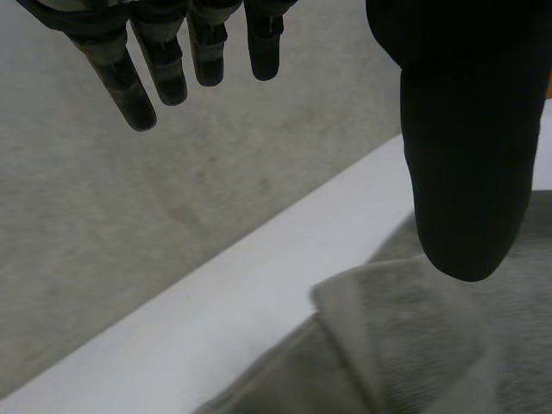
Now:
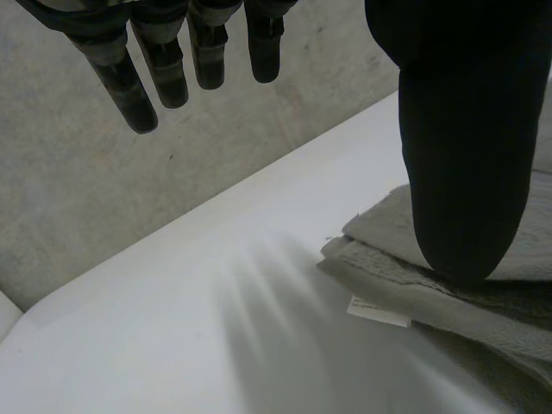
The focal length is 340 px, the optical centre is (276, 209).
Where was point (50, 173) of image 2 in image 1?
out of view
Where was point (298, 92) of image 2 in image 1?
[195, 215]
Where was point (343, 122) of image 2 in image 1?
[241, 240]
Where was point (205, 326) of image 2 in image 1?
out of view
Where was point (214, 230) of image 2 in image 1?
[96, 384]
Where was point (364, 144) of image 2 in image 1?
[257, 270]
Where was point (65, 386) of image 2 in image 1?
out of view
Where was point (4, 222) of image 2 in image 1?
out of view
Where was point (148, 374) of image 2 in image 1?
out of view
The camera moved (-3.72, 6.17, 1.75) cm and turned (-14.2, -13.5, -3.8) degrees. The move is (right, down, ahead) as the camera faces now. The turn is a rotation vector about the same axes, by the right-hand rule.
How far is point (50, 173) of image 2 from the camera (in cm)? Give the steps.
In image 1: out of view, so can't triangulate
Estimated depth ~ 55.0 cm
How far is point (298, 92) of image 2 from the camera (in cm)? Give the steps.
In image 1: (195, 215)
Lens distortion: small
Corrected for the turn = (195, 215) rotated by (14.2, 13.5, 3.8) degrees = (278, 127)
Disparity in y = 127 - 92 = 35 px
Pixels from centre = 127 - 209 = -82 px
Depth = (focal length * move down - pixels from centre * move ahead) / disparity = (340 * 6.17 - (-82) * 1.75) / 35 = (2097.8 - (-143.5)) / 35 = 2241.3 / 35 = 64.0 cm
